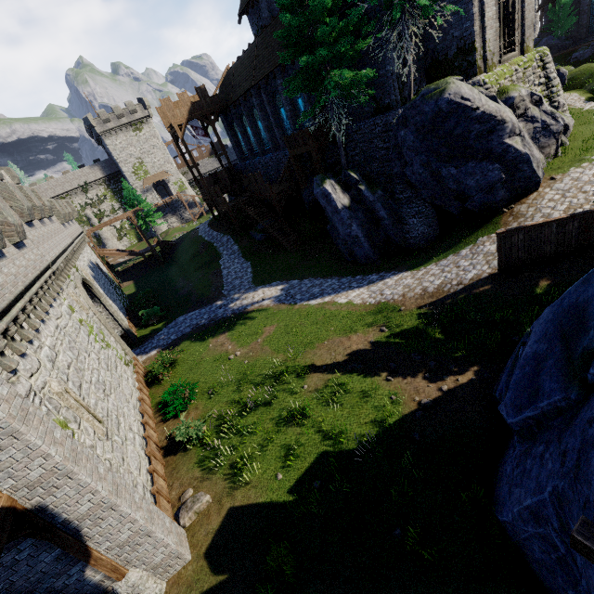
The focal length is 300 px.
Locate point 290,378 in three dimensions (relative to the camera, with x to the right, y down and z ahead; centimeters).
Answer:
(-33, 383, 1401)

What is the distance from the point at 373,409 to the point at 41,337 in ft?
38.8

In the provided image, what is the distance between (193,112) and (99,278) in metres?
19.8

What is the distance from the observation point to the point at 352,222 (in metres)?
19.6

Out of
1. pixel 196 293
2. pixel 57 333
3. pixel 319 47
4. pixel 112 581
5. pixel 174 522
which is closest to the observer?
pixel 112 581

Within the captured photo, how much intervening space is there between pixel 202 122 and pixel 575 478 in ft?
133

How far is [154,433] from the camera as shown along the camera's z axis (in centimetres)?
1383

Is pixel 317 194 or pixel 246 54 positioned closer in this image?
pixel 317 194

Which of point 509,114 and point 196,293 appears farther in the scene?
point 196,293

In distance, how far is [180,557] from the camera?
8.69 m

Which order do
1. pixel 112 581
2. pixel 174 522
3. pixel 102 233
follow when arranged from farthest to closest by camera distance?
1. pixel 102 233
2. pixel 174 522
3. pixel 112 581

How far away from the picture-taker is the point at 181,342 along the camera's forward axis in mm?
20938

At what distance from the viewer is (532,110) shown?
51.7ft

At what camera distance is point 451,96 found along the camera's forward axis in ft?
43.8

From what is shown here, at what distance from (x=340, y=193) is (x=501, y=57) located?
37.6 feet

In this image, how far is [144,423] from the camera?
13.6 meters

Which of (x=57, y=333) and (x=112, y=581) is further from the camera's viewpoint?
(x=57, y=333)

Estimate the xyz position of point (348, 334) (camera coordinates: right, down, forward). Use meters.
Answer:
(2.64, 1.93, 15.22)

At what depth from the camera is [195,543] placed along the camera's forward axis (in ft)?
30.3

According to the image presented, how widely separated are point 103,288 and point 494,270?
92.0 feet

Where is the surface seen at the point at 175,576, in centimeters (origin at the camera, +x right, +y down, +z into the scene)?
(-354, 817, 867)

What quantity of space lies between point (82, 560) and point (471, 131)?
2052 centimetres

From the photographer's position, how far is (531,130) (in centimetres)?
1595
